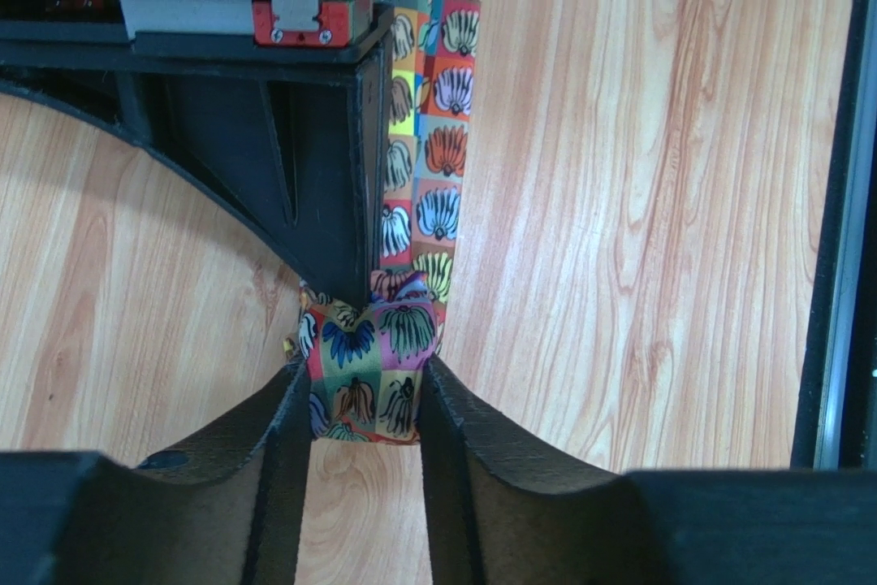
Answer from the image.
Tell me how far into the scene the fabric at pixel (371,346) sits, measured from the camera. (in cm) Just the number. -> 15.3
